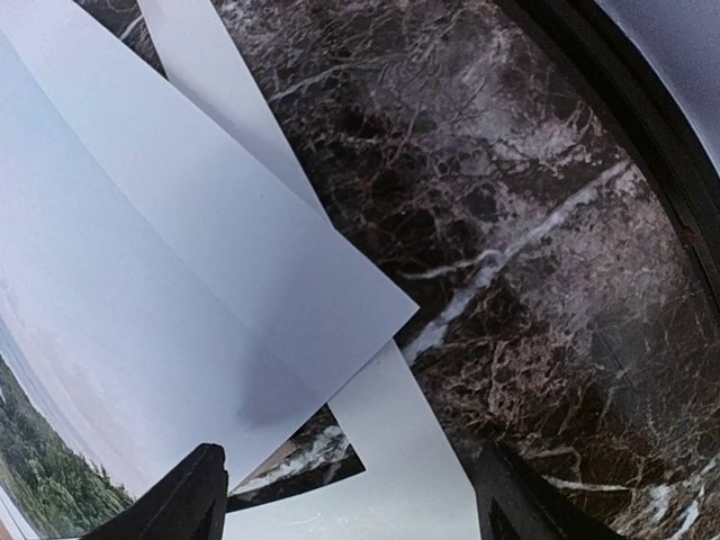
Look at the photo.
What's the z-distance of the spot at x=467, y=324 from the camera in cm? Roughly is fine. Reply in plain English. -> Its depth is about 10 cm.
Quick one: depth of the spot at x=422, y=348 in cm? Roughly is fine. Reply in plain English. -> About 10 cm from the camera.
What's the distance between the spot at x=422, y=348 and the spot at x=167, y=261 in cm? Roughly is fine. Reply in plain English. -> Around 8 cm.
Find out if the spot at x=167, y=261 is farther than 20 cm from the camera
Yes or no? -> No
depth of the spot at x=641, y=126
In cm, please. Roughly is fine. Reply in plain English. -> 9 cm, roughly.
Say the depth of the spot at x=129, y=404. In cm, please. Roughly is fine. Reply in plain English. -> Estimated at 12 cm.
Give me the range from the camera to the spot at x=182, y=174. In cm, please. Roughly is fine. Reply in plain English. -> Close to 11 cm.
